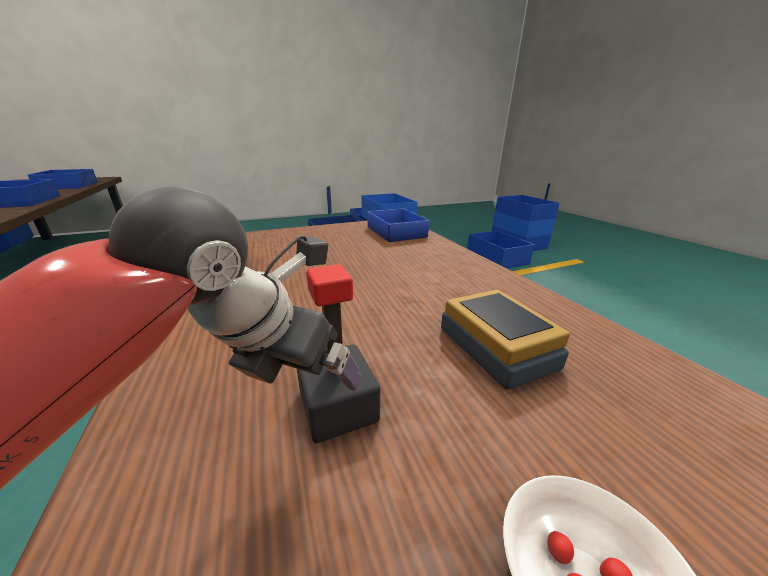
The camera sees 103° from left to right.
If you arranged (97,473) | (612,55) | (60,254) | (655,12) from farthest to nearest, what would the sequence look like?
(612,55) > (655,12) > (97,473) > (60,254)

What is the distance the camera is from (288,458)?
436mm

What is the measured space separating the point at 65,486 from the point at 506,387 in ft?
2.149

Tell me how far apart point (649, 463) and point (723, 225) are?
503.3 centimetres

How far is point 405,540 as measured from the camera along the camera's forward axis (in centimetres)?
35.0

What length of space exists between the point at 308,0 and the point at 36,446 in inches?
215.18

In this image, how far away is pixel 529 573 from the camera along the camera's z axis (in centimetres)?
31.3

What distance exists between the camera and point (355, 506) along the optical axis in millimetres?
381

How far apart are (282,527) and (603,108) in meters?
6.291

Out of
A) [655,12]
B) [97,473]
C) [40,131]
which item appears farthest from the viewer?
[655,12]

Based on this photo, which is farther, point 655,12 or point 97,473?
point 655,12

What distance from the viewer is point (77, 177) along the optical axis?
2990 millimetres

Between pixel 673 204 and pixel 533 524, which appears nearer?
pixel 533 524

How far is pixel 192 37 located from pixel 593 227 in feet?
19.322

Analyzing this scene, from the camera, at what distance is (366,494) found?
1.292 ft

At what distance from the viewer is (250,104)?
4198 millimetres

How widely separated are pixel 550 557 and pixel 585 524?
0.058 metres

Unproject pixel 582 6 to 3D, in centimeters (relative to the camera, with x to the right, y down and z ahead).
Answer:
(303.6, -430.5, 470.5)

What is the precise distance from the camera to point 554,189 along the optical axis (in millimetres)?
5634

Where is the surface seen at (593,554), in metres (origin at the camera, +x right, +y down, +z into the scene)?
(0.227, 0.289, 0.333)

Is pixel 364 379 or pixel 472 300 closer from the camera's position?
pixel 364 379

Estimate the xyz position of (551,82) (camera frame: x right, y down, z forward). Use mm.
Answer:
(2913, -3574, 5351)

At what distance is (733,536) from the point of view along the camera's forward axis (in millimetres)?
358
